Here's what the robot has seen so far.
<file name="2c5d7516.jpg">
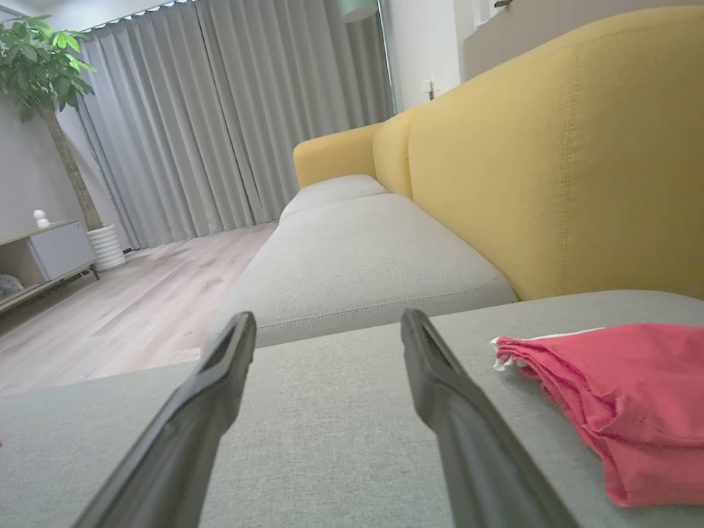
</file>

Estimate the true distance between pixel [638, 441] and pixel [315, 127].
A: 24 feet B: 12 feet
B: 12 feet
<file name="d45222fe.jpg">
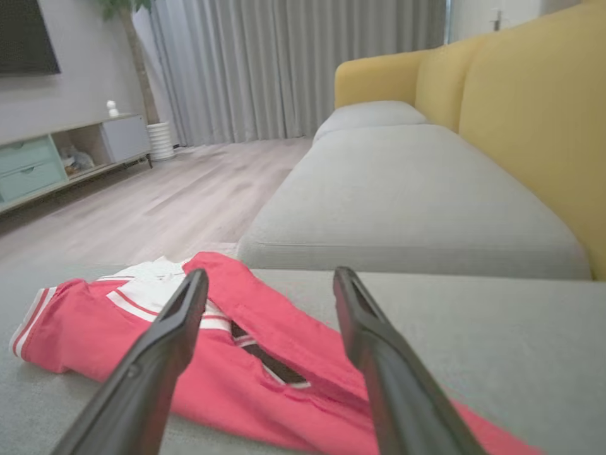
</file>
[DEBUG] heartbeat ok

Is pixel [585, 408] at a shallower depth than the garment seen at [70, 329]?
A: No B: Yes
B: Yes
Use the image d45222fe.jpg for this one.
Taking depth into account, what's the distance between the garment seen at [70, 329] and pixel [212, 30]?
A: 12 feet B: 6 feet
A: 12 feet
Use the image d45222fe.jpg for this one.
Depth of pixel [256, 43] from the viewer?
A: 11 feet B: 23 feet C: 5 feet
A: 11 feet
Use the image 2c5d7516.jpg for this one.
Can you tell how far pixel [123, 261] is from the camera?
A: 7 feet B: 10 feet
B: 10 feet
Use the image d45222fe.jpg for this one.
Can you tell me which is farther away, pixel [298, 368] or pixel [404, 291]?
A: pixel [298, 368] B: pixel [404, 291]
B: pixel [404, 291]
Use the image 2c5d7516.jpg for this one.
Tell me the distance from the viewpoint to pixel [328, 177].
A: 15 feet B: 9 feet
B: 9 feet
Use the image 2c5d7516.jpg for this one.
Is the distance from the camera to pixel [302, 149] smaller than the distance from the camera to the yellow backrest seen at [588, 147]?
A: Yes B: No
B: No
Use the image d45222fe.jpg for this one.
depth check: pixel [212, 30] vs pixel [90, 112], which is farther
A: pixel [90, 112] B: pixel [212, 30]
B: pixel [212, 30]
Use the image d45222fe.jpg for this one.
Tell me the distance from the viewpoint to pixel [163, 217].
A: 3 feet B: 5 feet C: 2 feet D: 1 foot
B: 5 feet
